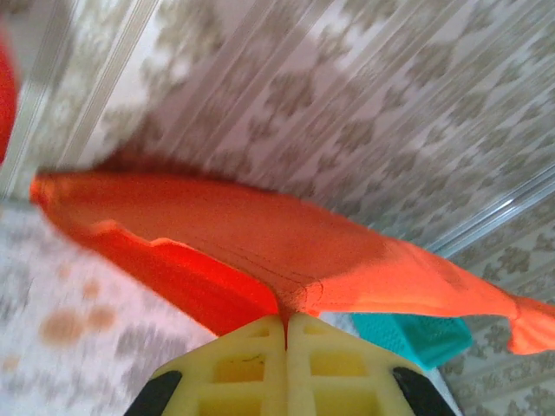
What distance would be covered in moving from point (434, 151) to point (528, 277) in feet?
1.479

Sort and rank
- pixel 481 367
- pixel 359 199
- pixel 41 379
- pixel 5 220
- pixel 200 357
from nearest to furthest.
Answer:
pixel 200 357 → pixel 41 379 → pixel 5 220 → pixel 359 199 → pixel 481 367

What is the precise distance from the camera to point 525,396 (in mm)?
747

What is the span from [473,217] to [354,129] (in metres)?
0.563

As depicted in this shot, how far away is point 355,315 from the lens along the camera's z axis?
715mm

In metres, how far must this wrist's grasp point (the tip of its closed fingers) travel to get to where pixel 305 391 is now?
0.036

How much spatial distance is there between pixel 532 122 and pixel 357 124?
379mm

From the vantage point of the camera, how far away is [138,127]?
393 mm

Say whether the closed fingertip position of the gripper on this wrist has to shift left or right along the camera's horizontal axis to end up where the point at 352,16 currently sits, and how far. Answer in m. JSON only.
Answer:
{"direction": "right", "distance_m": 0.077}

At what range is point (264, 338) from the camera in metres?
0.077

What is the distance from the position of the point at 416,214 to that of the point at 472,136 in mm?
225

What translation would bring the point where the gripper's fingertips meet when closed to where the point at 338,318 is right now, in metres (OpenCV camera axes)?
(0.119, 0.193, 0.605)

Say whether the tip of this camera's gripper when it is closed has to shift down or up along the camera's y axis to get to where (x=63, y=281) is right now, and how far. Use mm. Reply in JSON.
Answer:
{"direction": "down", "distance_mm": 51}

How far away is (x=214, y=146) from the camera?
45.0 cm

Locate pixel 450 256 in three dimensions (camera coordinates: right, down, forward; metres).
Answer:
(0.470, 0.131, 0.928)

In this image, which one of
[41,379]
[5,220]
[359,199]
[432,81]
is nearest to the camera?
[41,379]

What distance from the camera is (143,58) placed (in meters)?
0.336

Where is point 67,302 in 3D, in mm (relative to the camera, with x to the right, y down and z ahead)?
(-241, 107, 378)

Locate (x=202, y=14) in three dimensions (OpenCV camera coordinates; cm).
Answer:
(-7.5, -18.6, 32.1)

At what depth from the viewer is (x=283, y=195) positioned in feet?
1.874

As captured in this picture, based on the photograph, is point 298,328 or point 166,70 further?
point 166,70

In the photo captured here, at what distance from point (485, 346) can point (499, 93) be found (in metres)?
0.617

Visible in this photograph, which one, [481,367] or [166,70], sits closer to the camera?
[166,70]

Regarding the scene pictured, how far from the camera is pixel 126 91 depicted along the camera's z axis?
0.356m

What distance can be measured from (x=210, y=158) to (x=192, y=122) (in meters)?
0.065

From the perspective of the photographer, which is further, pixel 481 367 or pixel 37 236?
pixel 481 367

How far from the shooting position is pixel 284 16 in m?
0.345
